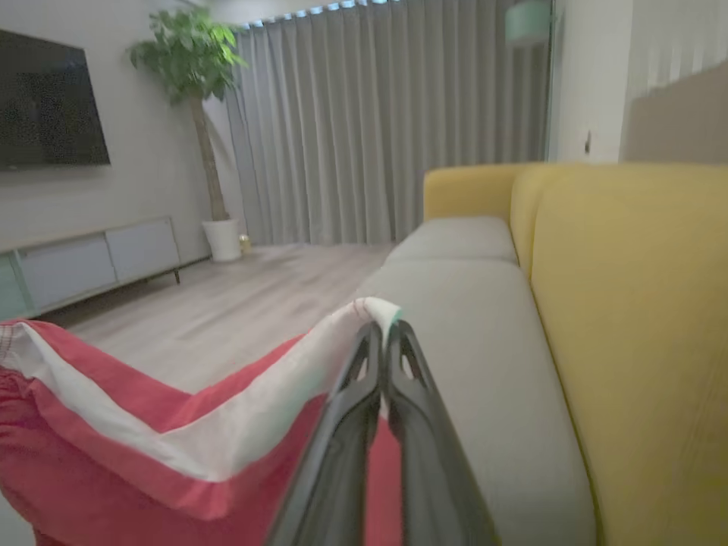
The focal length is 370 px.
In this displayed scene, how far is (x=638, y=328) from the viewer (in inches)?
15.38

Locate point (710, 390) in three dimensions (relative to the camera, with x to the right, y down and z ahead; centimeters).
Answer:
(29.1, 9.8, 28.5)

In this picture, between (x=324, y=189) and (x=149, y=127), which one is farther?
(x=324, y=189)

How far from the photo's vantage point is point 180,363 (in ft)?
5.122

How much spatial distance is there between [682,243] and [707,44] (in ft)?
4.608

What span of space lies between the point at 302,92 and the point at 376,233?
4.874 feet

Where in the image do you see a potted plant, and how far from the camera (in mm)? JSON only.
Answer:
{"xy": [191, 53], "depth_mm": 2947}

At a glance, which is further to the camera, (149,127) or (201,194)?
(201,194)

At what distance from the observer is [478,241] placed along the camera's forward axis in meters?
1.731

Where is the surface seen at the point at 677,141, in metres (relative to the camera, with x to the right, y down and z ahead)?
(0.847, -0.358, 0.976)

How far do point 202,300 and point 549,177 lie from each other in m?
2.049

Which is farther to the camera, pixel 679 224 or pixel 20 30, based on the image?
pixel 20 30

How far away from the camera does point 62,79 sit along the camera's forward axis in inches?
93.13

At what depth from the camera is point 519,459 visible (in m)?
0.451

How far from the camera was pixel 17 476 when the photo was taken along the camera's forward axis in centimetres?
17.8

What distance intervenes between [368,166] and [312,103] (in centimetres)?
79.1

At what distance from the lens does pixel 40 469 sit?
0.179 m

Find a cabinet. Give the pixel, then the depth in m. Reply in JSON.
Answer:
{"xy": [48, 266], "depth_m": 1.998}

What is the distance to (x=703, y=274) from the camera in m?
0.309
